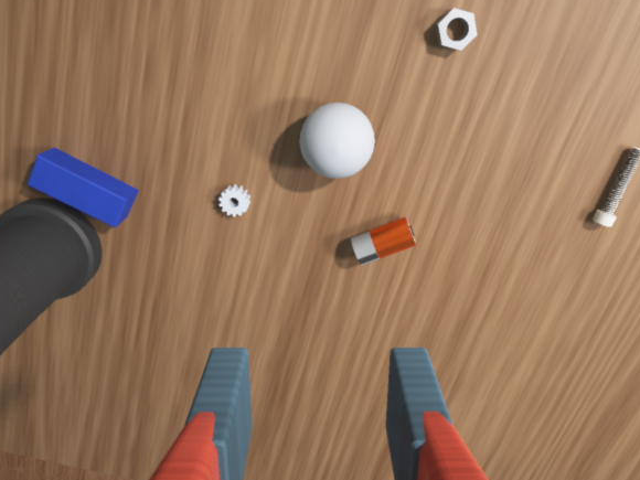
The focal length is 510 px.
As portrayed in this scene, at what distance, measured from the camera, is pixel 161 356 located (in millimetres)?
507

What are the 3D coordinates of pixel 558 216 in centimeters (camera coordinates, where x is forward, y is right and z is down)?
(43.8, 20.5, -2.0)

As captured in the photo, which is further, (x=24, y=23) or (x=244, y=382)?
(x=24, y=23)

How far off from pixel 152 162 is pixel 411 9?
23.9 centimetres

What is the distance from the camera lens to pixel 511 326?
48.1 centimetres

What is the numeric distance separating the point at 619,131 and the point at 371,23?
217 mm

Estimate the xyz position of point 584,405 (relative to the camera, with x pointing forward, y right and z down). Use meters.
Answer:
(0.514, 0.264, 0.165)

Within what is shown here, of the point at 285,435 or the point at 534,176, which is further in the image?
the point at 285,435

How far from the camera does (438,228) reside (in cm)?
44.6

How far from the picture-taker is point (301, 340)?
0.495 meters

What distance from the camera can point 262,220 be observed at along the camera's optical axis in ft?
1.469

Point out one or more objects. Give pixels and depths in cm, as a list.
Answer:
- nut (468, 29): 37.2 cm
- ball (337, 140): 36.2 cm
- block (82, 187): 41.1 cm
- gear (236, 194): 42.8 cm
- bolt (618, 190): 41.5 cm
- battery (383, 241): 42.5 cm

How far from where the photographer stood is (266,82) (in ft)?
1.320

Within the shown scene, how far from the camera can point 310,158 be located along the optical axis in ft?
1.237

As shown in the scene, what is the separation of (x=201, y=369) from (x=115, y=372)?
8.7 cm

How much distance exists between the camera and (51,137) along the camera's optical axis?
426mm

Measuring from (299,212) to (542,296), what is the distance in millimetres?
234
